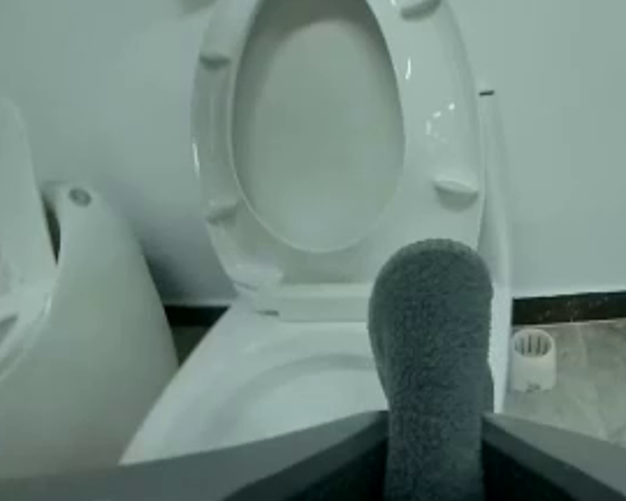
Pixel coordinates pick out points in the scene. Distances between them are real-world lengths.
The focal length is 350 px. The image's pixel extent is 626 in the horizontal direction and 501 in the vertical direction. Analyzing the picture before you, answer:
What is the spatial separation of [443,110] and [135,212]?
1056mm

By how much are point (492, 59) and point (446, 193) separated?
1.311 feet

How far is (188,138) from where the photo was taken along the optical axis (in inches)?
35.17

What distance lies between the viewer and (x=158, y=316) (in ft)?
2.917

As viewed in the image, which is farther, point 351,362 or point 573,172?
point 573,172

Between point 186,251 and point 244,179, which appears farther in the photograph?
point 186,251

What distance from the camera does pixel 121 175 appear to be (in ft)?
3.502

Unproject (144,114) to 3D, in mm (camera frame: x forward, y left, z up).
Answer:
(924, 459, 346)

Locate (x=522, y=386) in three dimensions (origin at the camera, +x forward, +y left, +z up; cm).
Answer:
(59.1, -40.5, -28.5)

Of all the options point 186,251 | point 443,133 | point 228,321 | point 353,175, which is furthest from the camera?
point 186,251

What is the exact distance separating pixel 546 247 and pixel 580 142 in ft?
0.803

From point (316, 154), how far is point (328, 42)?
13.3 cm

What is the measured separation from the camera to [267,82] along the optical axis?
1.377 ft

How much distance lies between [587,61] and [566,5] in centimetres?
10.8

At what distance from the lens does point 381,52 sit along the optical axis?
0.352 m

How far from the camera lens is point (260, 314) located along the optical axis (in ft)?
1.579

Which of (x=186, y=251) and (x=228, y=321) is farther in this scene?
(x=186, y=251)

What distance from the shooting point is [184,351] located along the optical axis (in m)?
1.182

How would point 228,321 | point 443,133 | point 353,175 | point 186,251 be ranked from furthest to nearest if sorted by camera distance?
point 186,251
point 228,321
point 353,175
point 443,133

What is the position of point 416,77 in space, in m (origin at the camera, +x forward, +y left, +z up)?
(0.304, -0.090, 0.167)

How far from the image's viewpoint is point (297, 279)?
17.48 inches

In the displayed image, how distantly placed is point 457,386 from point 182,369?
412mm

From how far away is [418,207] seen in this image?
13.23 inches
